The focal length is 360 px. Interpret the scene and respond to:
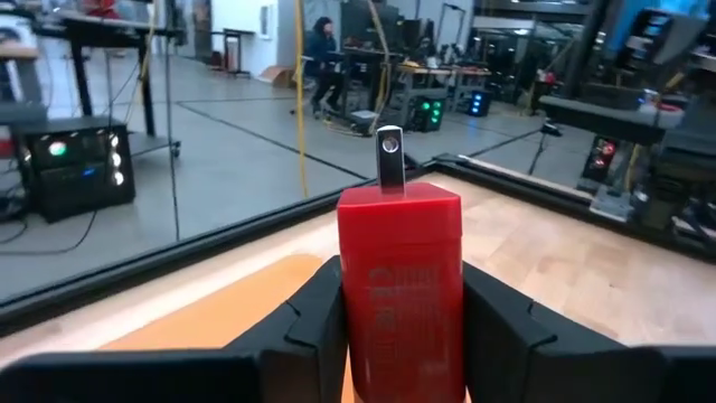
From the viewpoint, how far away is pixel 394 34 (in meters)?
4.675

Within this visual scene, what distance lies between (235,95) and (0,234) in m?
4.016

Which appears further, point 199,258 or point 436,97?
point 436,97

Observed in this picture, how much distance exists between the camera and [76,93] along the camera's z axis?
2.632 meters

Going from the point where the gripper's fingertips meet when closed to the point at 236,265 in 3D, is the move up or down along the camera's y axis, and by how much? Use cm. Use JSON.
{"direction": "down", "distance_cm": 4.1}

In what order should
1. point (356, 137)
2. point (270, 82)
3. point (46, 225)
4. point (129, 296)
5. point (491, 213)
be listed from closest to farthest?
point (129, 296) < point (491, 213) < point (46, 225) < point (356, 137) < point (270, 82)

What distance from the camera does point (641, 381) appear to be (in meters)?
0.039

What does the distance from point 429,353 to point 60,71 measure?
3.687 metres

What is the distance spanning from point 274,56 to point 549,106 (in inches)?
237.34

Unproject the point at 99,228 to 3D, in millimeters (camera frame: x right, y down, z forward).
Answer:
(-1409, 126, 1931)

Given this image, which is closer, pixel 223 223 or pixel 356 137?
pixel 223 223

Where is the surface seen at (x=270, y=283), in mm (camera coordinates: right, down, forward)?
(-72, 62, 286)

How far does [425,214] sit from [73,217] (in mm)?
2516

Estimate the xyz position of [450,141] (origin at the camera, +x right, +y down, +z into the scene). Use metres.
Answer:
(1.186, -0.849, 4.814)

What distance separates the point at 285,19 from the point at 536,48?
13.231ft

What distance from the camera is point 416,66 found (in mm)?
4804

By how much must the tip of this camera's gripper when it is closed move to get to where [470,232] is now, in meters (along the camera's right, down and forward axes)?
(0.141, 0.018, 0.392)

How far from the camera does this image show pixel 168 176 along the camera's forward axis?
2.680m

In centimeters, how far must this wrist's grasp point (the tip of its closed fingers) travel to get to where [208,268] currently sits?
29.3

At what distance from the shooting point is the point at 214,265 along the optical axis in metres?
0.357

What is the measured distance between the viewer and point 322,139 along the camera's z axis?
414.4 cm

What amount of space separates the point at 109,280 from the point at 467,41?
599.5cm

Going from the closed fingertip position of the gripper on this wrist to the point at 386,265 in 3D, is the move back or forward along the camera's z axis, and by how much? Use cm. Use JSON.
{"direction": "back", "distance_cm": 2.9}

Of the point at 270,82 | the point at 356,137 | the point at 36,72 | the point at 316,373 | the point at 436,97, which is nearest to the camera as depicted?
the point at 316,373

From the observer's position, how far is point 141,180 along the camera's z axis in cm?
256.0

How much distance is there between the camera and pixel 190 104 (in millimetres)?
4676

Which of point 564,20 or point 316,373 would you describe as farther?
point 564,20
